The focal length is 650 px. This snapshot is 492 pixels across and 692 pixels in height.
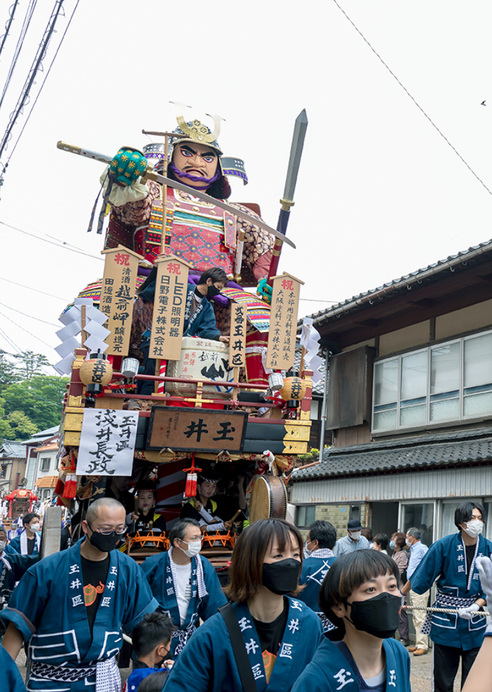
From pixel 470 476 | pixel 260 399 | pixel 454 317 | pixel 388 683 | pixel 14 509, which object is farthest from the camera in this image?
pixel 14 509

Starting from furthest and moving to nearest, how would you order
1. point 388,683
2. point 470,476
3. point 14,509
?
point 14,509
point 470,476
point 388,683

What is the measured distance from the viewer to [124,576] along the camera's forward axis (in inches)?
139

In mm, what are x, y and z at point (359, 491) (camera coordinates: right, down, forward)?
(2113, 2698, 12062)

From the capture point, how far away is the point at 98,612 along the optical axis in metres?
3.36

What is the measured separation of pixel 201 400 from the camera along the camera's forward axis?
7.19m

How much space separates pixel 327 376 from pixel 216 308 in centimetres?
628

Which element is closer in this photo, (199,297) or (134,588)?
(134,588)

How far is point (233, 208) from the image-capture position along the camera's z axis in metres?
8.30

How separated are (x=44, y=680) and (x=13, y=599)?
0.42m

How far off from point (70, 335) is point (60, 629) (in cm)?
399

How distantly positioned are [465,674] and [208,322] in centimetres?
473

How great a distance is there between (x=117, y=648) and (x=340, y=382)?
437 inches

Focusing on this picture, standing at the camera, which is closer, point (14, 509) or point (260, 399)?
point (260, 399)

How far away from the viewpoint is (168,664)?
3.81 m

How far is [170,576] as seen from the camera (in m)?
4.65

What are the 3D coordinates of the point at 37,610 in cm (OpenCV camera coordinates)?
(-106, 134, 329)

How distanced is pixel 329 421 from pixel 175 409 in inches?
316

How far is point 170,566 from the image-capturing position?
15.4 ft

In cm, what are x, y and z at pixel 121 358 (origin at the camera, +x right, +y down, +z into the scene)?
(-153, 16, 797)

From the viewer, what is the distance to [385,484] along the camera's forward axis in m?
11.4

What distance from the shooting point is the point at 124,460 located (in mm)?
6707
